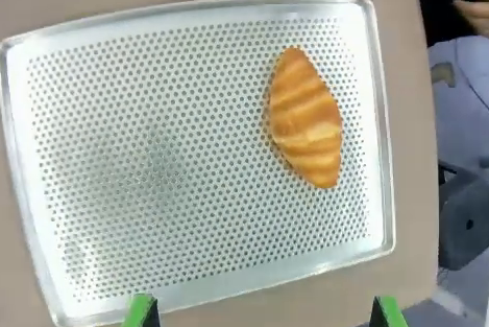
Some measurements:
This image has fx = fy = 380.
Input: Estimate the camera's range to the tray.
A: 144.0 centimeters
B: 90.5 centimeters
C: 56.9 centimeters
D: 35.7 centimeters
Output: D
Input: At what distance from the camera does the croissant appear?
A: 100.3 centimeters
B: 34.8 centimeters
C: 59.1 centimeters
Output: B
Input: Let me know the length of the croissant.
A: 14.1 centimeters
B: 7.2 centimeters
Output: A
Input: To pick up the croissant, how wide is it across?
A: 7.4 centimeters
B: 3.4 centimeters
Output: A
